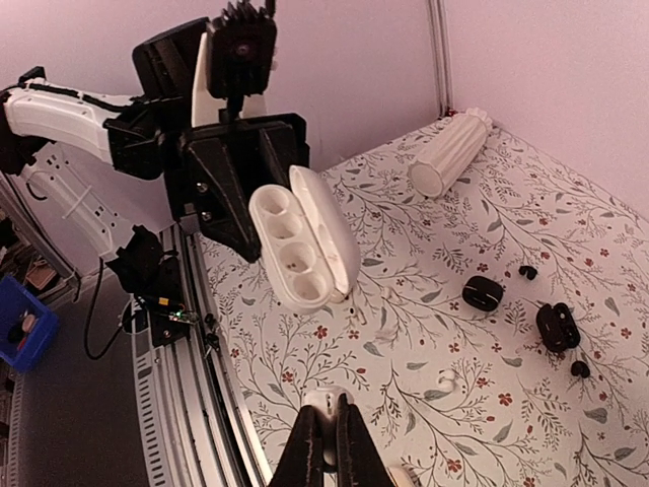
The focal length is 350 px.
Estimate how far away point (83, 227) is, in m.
0.41
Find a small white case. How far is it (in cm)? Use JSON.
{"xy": [309, 246], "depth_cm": 15.7}
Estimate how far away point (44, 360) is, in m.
0.53
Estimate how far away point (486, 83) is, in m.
0.67
